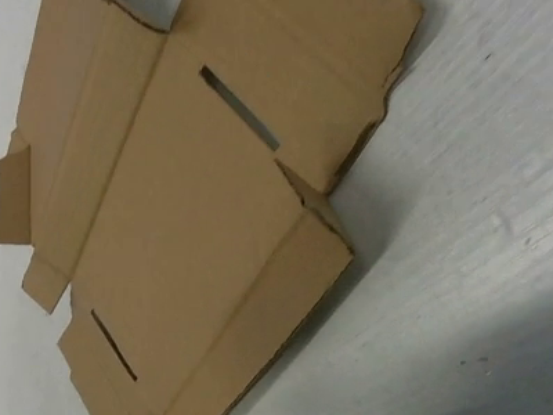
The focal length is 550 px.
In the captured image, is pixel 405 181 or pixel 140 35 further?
pixel 140 35

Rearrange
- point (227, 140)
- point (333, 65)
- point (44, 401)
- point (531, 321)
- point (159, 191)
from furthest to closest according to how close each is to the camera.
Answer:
point (44, 401), point (159, 191), point (227, 140), point (333, 65), point (531, 321)

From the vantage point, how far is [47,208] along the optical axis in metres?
0.240

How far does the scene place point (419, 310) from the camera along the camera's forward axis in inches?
5.18

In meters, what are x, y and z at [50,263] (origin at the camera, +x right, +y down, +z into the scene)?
(-0.108, 0.026, 0.248)

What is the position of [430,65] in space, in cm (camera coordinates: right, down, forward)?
(3.3, -3.1, 12.5)

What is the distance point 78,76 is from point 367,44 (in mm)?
126

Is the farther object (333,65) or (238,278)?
(238,278)

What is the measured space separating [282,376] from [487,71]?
0.336 feet

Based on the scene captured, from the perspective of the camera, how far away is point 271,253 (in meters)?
0.155

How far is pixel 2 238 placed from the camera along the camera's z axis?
0.259 m

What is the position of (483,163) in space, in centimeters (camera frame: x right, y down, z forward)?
(4.3, -0.9, 11.9)

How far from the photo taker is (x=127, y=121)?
0.196 meters

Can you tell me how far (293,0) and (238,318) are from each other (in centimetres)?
9.2

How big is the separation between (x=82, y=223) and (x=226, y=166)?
0.093 meters

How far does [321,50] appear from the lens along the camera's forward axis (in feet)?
0.453

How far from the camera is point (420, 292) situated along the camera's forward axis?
131 mm

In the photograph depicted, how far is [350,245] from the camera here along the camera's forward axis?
0.136m

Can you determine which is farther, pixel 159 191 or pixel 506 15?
pixel 159 191

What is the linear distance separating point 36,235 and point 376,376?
18.1 cm

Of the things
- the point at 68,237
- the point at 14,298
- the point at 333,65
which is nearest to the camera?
the point at 333,65

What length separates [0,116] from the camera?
0.335 m

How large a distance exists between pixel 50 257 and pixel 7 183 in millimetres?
49
